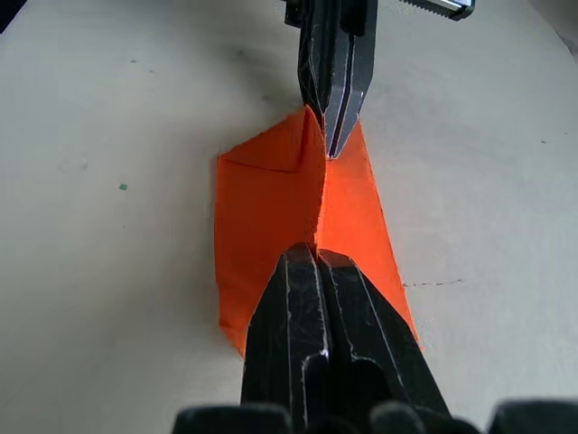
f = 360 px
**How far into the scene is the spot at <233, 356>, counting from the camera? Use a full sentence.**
The depth of the spot at <233, 356> is 4.1 in.

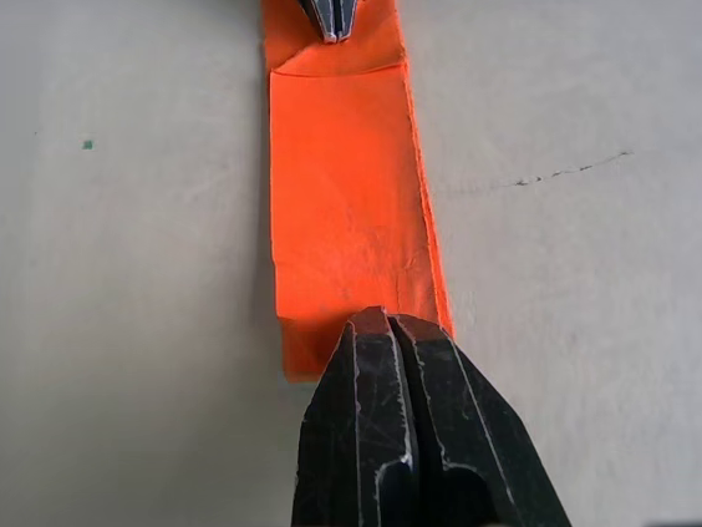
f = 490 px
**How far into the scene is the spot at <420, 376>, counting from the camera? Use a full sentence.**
The depth of the spot at <420, 376> is 2.8 in.

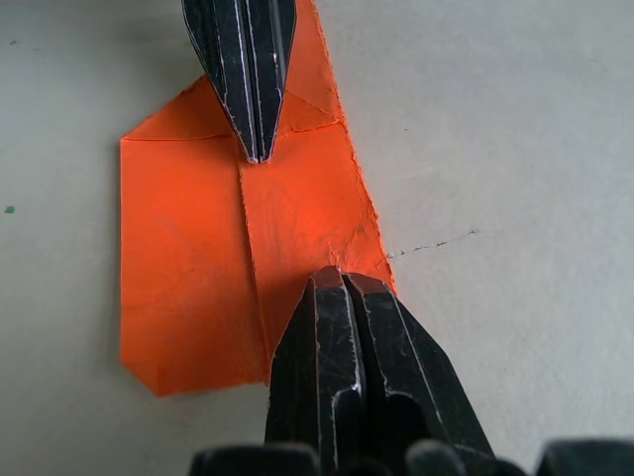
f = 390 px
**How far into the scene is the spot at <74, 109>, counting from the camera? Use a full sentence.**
The depth of the spot at <74, 109> is 5.0 in.

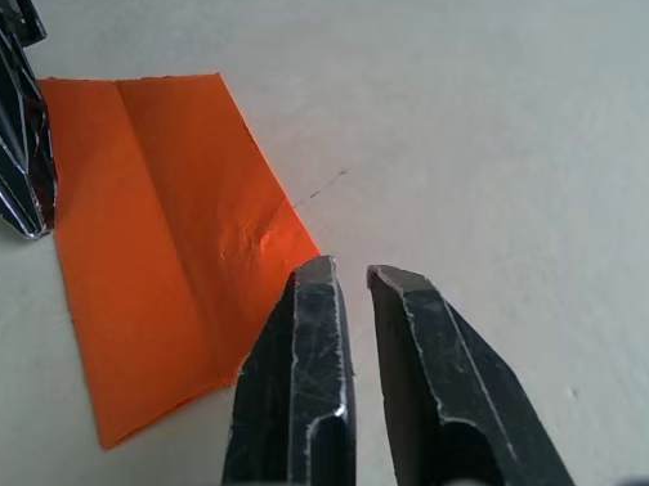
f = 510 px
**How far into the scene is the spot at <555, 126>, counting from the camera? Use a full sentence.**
The depth of the spot at <555, 126> is 5.5 in.

